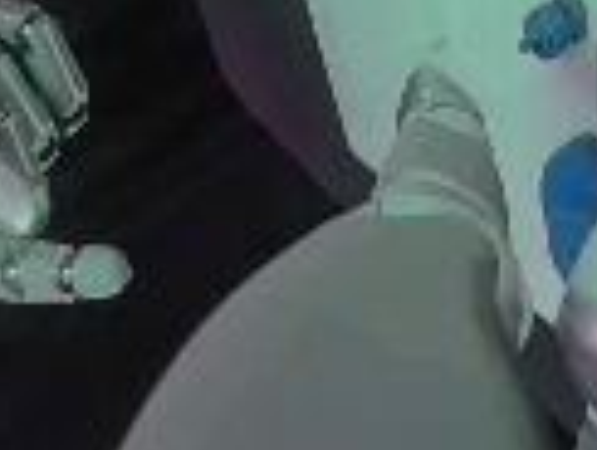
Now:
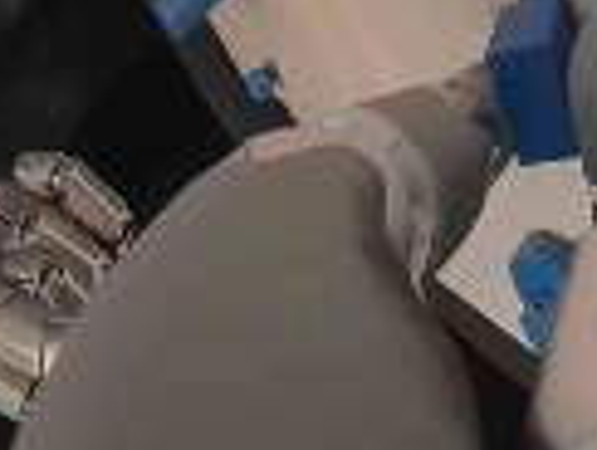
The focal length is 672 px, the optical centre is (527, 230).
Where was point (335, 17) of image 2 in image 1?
out of view
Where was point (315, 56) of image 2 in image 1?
out of view
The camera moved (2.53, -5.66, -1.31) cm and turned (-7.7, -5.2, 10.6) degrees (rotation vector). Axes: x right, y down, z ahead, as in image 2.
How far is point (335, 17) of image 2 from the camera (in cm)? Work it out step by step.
Same point in image 1: out of view, so can't triangulate
Depth by eye ~ 22.6 cm
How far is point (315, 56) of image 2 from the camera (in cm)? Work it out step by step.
Same point in image 1: out of view, so can't triangulate
Depth by eye ~ 25.5 cm
